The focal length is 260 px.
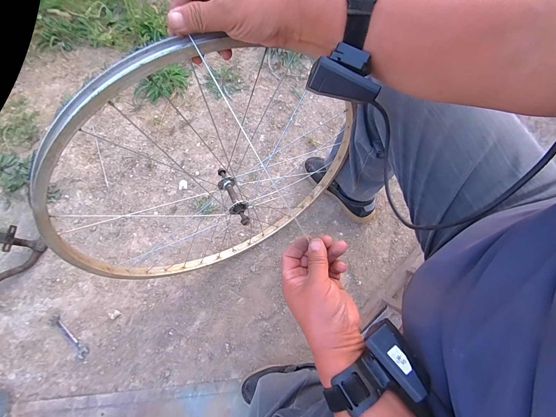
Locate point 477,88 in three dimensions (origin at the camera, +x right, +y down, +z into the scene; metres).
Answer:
(0.180, -0.108, 0.231)

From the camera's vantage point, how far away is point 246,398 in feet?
2.062

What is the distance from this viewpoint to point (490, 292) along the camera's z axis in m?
0.223

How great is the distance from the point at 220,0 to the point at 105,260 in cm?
78.2

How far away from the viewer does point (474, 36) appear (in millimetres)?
206

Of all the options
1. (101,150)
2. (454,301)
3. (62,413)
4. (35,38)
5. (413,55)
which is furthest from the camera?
(35,38)

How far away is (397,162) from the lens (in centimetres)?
42.2

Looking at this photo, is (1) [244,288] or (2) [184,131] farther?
(2) [184,131]

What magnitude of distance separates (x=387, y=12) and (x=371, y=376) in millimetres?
340

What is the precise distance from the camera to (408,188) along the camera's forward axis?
0.415 meters

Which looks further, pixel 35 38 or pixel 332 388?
pixel 35 38

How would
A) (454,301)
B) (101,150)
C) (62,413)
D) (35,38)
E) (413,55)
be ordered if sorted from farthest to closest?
(35,38) > (101,150) > (62,413) > (454,301) > (413,55)

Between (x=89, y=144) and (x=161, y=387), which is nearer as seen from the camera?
(x=161, y=387)

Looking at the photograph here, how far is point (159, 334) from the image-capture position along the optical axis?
0.707 meters

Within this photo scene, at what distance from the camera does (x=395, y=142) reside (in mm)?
408

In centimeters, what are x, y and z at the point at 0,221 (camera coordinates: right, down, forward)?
(-85.9, 4.1, 79.6)

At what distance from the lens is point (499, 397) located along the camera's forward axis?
0.181 metres

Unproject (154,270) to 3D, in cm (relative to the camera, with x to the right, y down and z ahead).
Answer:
(-29.1, 14.6, 60.7)

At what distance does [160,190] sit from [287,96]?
56.0 centimetres

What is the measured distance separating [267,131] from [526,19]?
0.755 m

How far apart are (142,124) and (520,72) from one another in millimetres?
1002

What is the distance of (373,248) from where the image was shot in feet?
2.490

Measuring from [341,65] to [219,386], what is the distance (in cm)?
75.8
